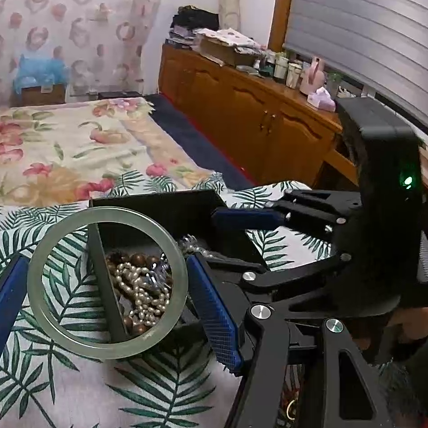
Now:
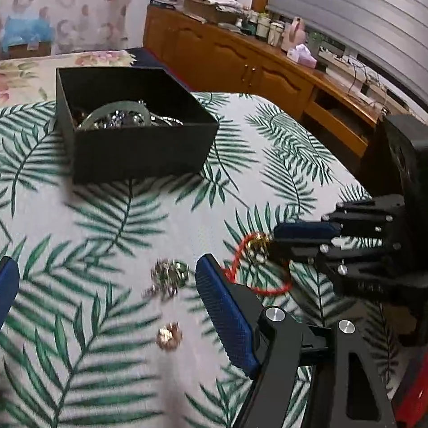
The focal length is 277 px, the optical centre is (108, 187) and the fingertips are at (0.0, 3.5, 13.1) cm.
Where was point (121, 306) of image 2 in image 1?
out of view
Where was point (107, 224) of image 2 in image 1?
[156, 407]
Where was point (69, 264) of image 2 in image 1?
out of view
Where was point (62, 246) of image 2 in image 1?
out of view
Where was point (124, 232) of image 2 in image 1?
[173, 414]
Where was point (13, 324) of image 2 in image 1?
out of view
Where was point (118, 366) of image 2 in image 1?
out of view
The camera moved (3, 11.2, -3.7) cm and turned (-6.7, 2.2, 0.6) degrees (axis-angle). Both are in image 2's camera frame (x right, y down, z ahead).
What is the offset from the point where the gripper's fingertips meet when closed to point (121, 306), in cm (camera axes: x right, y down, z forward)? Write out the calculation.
In image 1: out of view, so can't triangulate
Depth by eye ≈ 16.0 cm
Right of the camera ≈ 0.8 cm
Down from the camera ≈ 7.4 cm
From the fingertips = (right, down, depth) - fingertips = (0.8, 7.4, 16.0) - (0.0, 3.5, 13.1) = (0.8, 3.9, 2.9) cm
Between the fingers? no
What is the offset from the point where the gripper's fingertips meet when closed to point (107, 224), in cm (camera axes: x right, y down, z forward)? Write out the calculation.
In image 1: (156, 407)
Lens distortion: too large to triangulate
Depth by eye ≈ 20.5 cm
Right of the camera = (x - centre x) × depth / focal length = (107 - 108) × 20.5 / 277 = -0.1 cm
Down from the camera = (y - centre y) × depth / focal length = (224 - 187) × 20.5 / 277 = 2.7 cm
From the fingertips = (right, down, depth) - fingertips = (-0.1, 2.7, 20.5) - (0.0, 3.5, 13.1) = (-0.1, -0.8, 7.4) cm
Between the fingers? no
